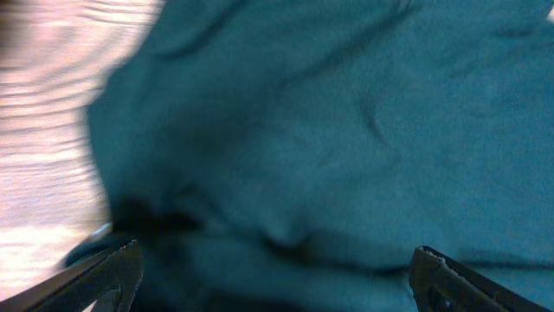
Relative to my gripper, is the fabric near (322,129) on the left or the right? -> right
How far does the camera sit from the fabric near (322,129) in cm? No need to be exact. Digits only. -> 19
